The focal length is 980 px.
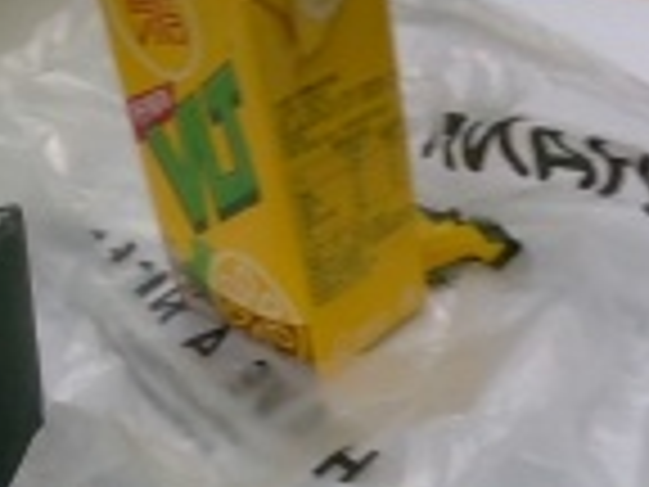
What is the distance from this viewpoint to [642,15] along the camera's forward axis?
45.2 centimetres

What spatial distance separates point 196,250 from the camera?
0.266m

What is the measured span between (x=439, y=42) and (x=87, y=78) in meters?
0.140

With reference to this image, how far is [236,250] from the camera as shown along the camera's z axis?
24.9 centimetres

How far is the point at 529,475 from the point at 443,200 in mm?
127

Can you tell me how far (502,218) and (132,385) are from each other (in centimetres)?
11.5

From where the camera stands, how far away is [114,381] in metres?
0.261

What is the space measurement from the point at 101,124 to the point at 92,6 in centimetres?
7.2

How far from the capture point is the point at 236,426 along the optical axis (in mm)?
238

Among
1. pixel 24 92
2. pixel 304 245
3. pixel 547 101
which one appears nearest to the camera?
pixel 304 245

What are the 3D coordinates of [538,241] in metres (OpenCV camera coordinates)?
(0.061, -0.001, 0.277)

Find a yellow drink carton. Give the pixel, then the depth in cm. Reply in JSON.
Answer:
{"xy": [268, 119], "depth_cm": 21.4}

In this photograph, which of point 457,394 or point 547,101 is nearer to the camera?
point 457,394

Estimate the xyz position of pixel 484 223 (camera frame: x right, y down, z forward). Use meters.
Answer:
(0.047, -0.006, 0.286)

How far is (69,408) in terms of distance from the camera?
0.250 metres

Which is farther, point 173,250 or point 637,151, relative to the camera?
point 173,250

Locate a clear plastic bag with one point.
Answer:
(489, 480)

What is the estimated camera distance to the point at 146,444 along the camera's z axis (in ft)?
0.764

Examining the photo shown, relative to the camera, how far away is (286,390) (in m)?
0.248
